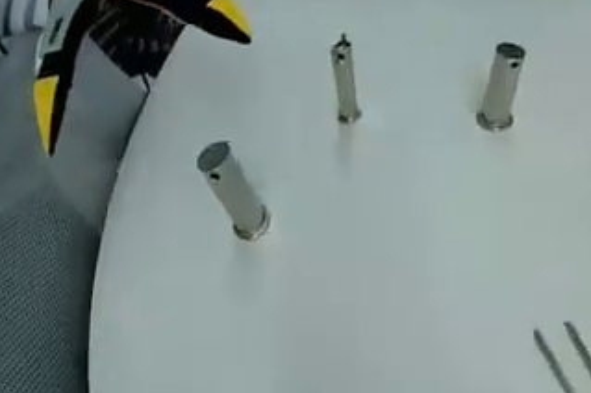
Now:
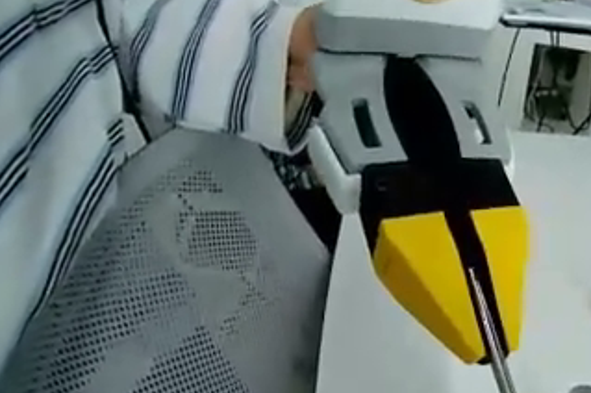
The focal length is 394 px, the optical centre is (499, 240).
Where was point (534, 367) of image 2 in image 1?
[261, 150]
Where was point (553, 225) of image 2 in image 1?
[337, 26]
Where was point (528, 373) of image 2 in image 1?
[254, 155]
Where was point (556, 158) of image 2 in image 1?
out of view
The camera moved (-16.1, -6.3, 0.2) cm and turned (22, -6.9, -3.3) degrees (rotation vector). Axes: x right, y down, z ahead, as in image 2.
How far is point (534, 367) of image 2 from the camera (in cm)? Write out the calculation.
In image 1: (261, 150)
Lens distortion: too large to triangulate
Depth ≈ 25.9 cm
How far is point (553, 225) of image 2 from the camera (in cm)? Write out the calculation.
In image 1: (337, 26)
Lens distortion: too large to triangulate
Depth ≈ 39.1 cm
